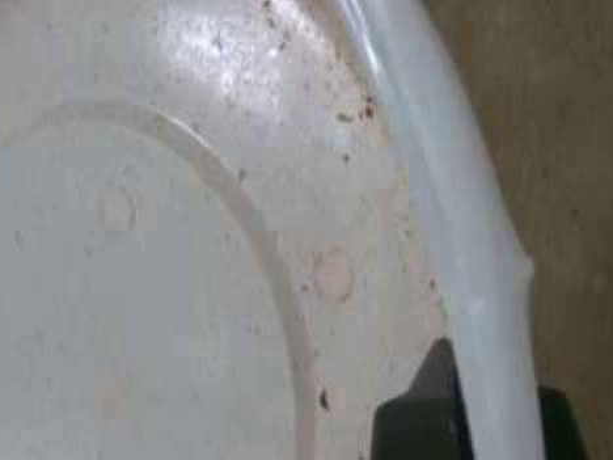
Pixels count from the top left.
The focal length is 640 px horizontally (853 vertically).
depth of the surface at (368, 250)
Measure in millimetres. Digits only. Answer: 155
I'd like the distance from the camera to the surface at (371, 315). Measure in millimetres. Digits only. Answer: 154
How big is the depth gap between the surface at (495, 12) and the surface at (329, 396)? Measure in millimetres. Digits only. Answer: 540
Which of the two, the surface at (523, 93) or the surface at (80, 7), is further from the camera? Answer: surface at (523, 93)
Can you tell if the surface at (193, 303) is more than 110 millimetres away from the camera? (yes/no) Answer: yes
